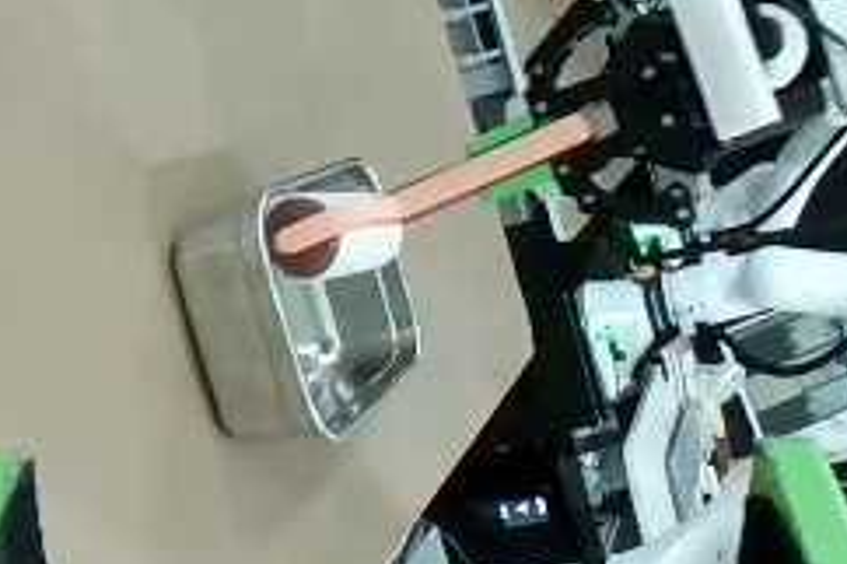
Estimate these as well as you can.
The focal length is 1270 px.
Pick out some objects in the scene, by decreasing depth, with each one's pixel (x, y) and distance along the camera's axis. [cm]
1. white cup: [369, 246], 64.3 cm
2. metal container: [281, 352], 57.5 cm

